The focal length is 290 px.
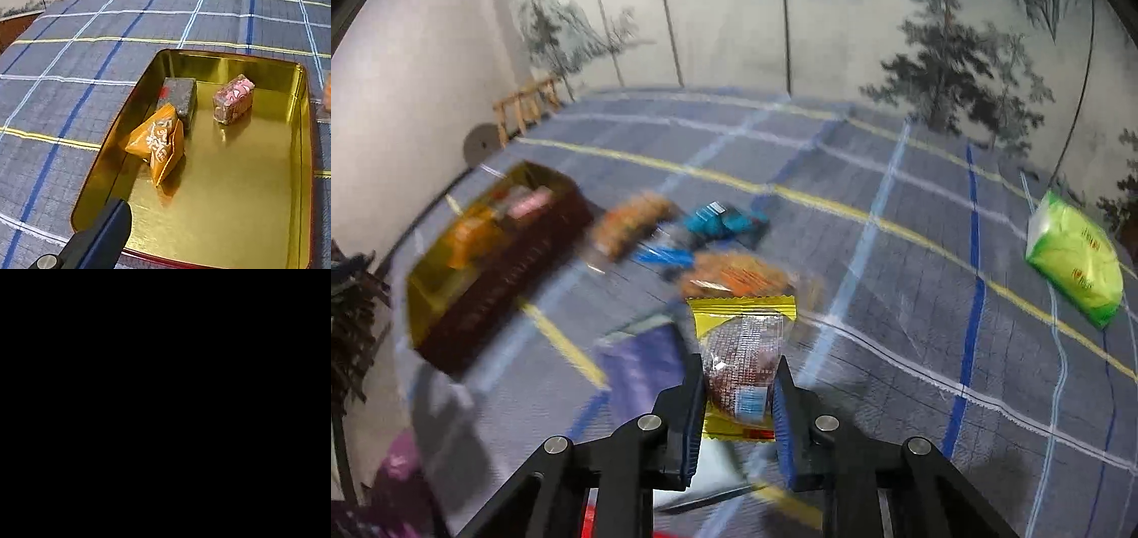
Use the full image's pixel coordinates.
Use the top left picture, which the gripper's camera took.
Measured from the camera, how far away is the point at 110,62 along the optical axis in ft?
1.399

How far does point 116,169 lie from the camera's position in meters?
0.278

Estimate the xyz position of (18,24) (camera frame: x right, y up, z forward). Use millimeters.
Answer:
(-933, 636, 1529)

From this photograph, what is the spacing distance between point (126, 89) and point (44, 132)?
120 mm

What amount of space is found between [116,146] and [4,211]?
0.499 feet

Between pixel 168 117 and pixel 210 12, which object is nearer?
pixel 168 117

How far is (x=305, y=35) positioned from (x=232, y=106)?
0.250m

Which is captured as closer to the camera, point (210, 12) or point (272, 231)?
point (272, 231)

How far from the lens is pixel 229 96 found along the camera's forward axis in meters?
0.294

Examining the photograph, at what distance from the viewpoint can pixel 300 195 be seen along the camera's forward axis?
230 millimetres

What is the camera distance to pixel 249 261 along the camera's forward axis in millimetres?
215

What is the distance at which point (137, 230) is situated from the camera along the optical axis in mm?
248

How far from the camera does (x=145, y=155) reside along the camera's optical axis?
0.884 feet

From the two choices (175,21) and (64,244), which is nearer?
(64,244)

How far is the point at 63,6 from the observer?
0.627m

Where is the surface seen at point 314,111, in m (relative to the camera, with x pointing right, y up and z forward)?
(0.175, 0.028, 0.310)

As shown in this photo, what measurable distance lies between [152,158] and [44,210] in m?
0.127
